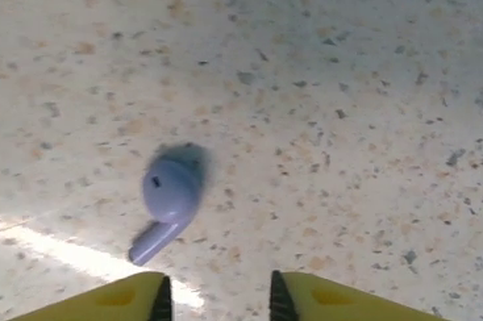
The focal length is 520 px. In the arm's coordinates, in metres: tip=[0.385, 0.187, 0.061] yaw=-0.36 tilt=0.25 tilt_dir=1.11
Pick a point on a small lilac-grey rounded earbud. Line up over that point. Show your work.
Small lilac-grey rounded earbud: at (173, 184)
Spot straight below the gripper: (215, 189)
Gap right in the picture ≈ -0.011 m
Gap up in the picture ≈ 0.004 m
Picture right, in the arm's axes = (cos(yaw), sin(yaw)) = (cos(-0.36), sin(-0.36)) = (0.936, -0.352)
Picture up, in the arm's axes = (-sin(yaw), cos(yaw)) = (0.352, 0.936)
Move = gap right × picture right + gap up × picture up = -0.011 × (0.936, -0.352) + 0.004 × (0.352, 0.936) = (-0.009, 0.008) m
Target = tip + move = (0.385, 0.187) + (-0.009, 0.008) = (0.376, 0.195) m
Distance to move = √((-0.009)² + 0.008²) = 0.012 m
Lined up before the move (within 0.02 m)? 0.012 < 0.02, so yes
